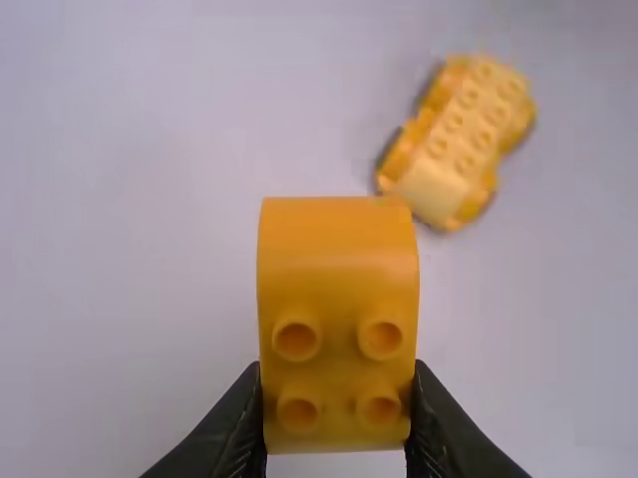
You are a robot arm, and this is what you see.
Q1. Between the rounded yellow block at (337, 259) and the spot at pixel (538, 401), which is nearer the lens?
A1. It looks like the rounded yellow block at (337, 259) is nearer.

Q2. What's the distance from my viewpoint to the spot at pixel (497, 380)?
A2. Somewhere near 20.8 centimeters.

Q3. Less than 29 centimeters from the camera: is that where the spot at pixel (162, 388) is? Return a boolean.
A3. True

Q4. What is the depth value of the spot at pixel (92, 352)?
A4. Depth: 19.8 centimeters.

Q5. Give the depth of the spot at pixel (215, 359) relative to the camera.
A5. Roughly 20.1 centimeters.

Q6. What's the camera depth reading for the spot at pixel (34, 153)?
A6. Roughly 21.4 centimeters.

